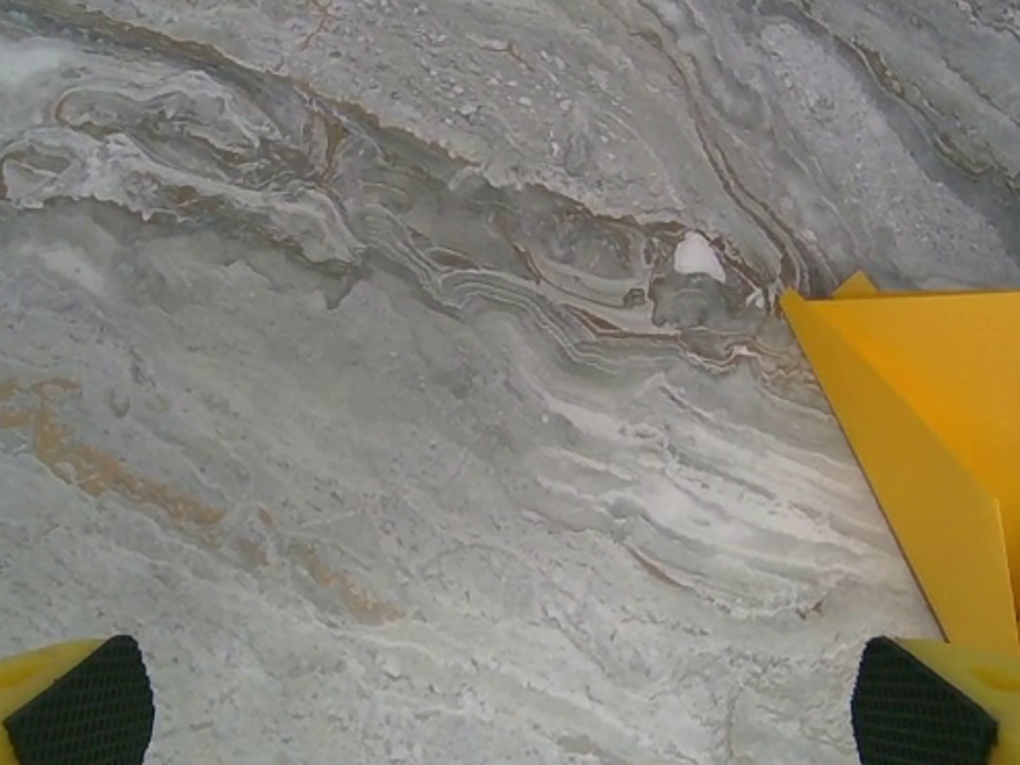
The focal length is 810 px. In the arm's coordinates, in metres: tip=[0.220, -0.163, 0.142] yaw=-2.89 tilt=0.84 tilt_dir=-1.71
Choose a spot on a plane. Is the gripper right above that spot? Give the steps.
Plane: pixel (942, 411)
Spot straight below the gripper: (304, 662)
Gap right in the picture ≈ 0.196 m
Gap up in the picture ≈ 0.078 m
Picture right, in the arm's axes = (cos(yaw), sin(yaw)) = (cos(-2.89), sin(-2.89)) = (-0.969, -0.249)
Picture up, in the arm's axes = (-sin(yaw), cos(yaw)) = (0.249, -0.969)
Move = gap right × picture right + gap up × picture up = 0.196 × (-0.969, -0.249) + 0.078 × (0.249, -0.969) = (-0.171, -0.124) m
Goal = tip + move = (0.220, -0.163) + (-0.171, -0.124) = (0.049, -0.287) m
Distance to move = √((-0.171)² + (-0.124)²) = 0.211 m
Lined up (within 0.02 m)? 0.211 ≥ 0.02, so no
